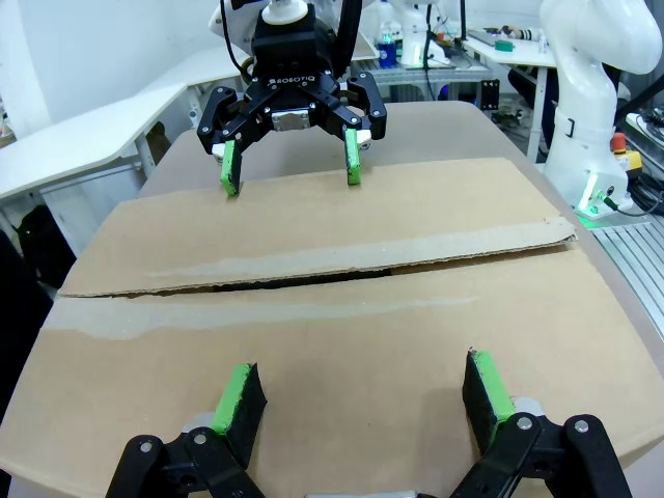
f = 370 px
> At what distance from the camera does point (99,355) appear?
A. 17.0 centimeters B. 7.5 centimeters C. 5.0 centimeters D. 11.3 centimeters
A. 17.0 centimeters
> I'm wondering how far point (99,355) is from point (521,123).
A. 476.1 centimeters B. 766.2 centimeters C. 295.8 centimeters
C. 295.8 centimeters
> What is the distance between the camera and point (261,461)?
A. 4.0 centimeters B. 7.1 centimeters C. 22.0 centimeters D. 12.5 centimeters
D. 12.5 centimeters
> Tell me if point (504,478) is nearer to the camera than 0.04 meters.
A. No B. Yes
A. No
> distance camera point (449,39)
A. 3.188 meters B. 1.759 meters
B. 1.759 meters
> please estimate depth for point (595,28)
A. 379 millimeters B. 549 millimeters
A. 379 millimeters
